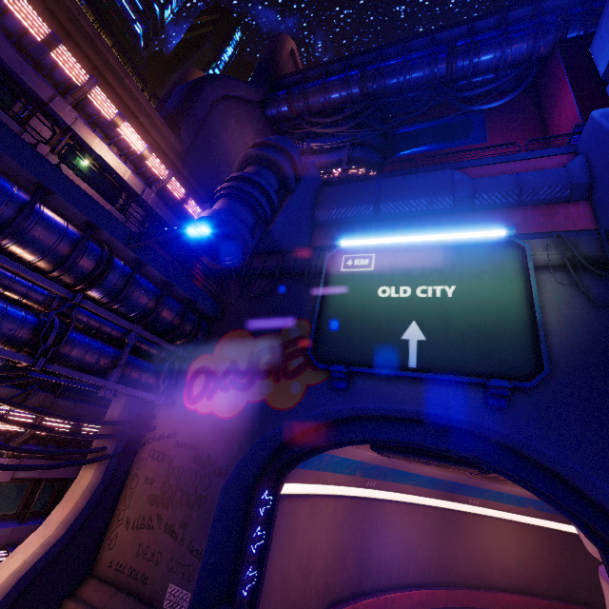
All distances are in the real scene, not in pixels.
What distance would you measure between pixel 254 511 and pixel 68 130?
60.8 feet

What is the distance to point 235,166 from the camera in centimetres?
1600

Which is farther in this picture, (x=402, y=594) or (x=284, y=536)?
(x=402, y=594)

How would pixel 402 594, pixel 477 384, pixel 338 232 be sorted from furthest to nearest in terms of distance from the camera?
1. pixel 402 594
2. pixel 338 232
3. pixel 477 384

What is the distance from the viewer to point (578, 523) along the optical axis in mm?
11094

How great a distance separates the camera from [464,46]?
26891 mm

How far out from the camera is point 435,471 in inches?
1117

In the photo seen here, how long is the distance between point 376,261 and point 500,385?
6401 mm

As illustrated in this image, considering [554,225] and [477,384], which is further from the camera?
[554,225]

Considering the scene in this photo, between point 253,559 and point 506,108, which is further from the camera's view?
point 506,108

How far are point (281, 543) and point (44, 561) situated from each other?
11.0m

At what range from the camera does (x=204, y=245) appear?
13.3m

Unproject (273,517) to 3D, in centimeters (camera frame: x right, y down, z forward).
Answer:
(-147, 1012, 1448)

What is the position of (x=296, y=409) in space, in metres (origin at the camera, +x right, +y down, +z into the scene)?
(-0.31, 4.05, 11.73)

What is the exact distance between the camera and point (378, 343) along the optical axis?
11250 millimetres

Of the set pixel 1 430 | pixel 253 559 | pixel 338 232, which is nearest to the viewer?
pixel 1 430

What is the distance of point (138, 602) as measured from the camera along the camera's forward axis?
10328 millimetres

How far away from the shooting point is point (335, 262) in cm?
1368

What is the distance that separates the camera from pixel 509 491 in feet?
109

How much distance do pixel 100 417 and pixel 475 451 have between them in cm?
1664

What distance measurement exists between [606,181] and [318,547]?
82.6ft

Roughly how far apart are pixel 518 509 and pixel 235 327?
4064 cm

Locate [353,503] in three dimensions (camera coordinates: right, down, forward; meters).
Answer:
(3.86, 15.71, 24.00)
